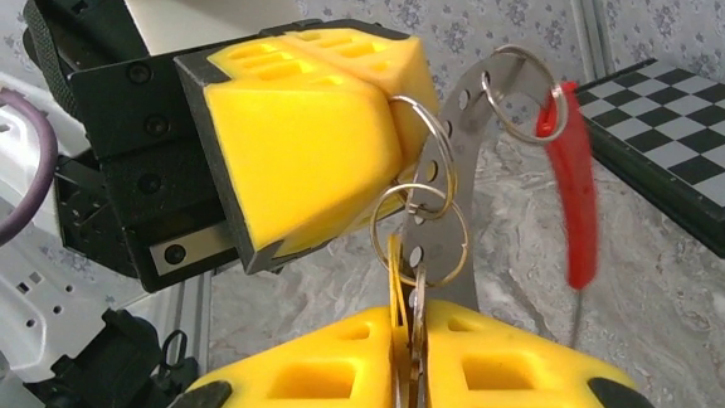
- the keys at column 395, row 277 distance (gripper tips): 1.2cm
